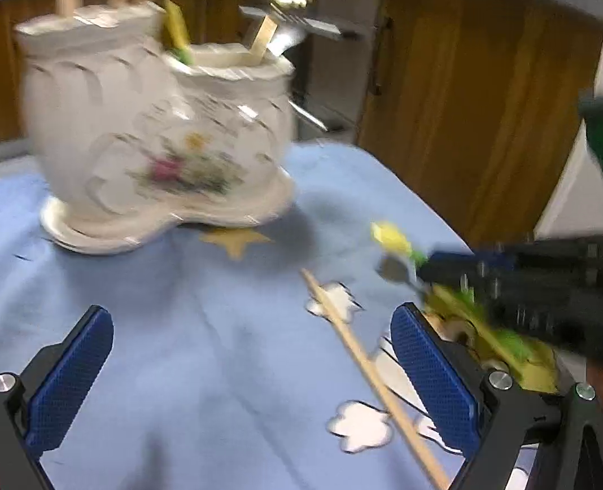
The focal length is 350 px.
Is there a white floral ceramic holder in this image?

yes

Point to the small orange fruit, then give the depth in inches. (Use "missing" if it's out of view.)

missing

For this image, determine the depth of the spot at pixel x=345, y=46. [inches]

24.7 inches

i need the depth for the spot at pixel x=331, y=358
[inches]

7.1 inches

